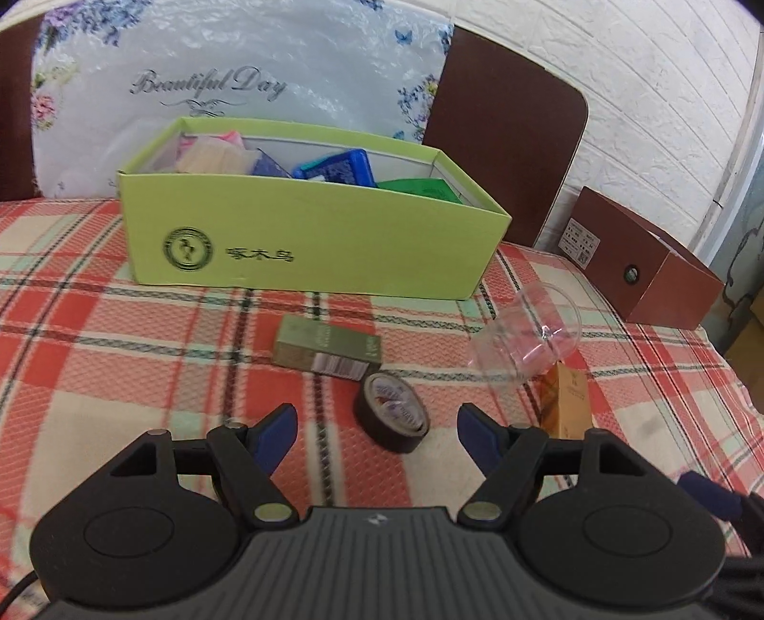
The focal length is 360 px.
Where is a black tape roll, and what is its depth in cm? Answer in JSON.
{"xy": [388, 409], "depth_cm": 18.0}
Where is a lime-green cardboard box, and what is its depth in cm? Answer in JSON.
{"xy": [195, 229], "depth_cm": 20.1}
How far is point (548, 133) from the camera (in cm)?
36.1
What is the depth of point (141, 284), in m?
0.219
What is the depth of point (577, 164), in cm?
41.6
